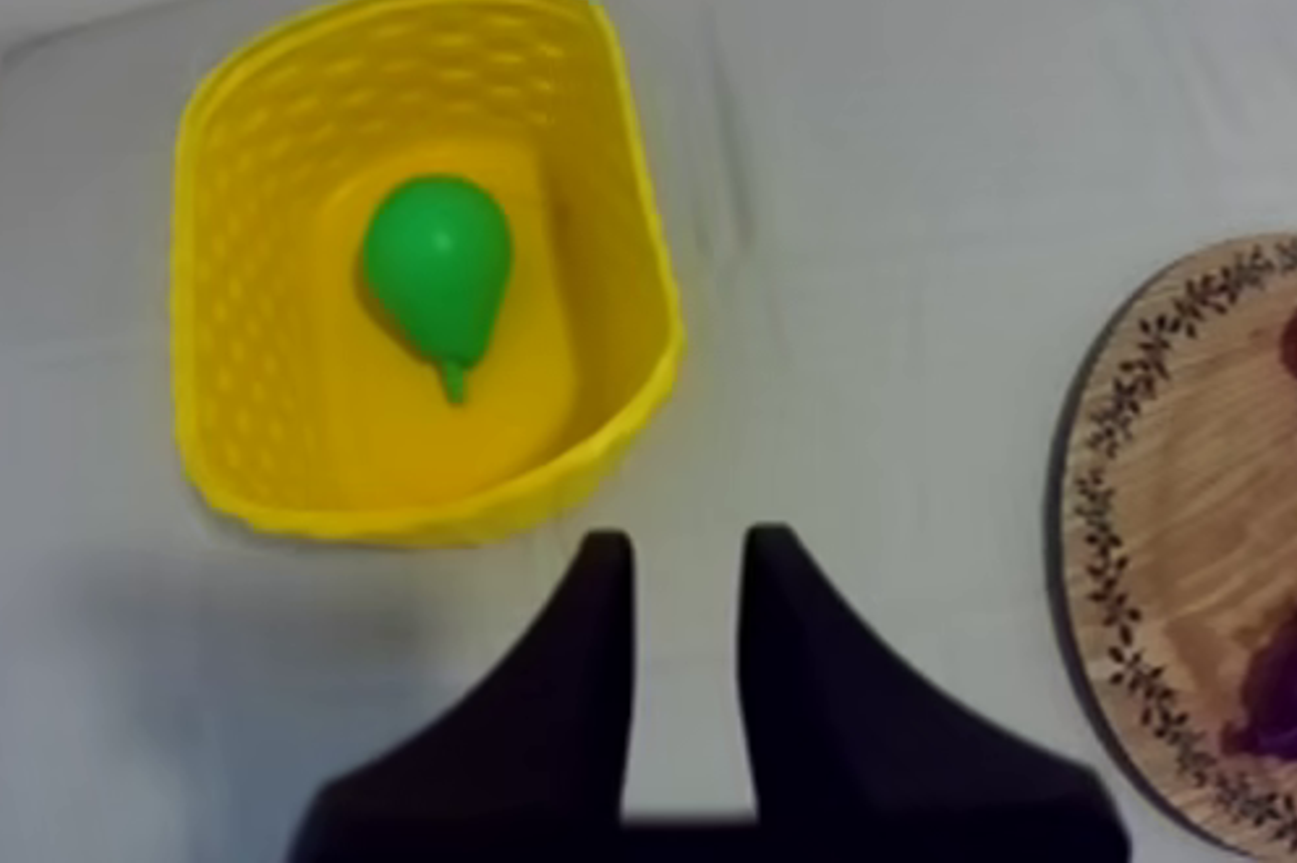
Input: I'm curious how wide the pear is.
(A) 0.065 metres
(B) 0.141 metres
Output: A
Input: Is the cloth nearer to the camera than the yellow basket, or the other way round?
(A) the yellow basket
(B) the cloth
Output: A
Input: Can you estimate how far the yellow basket seen at [239, 247] is from the wooden board seen at [1180, 495]?
(A) 0.241 metres
(B) 0.453 metres
Output: B
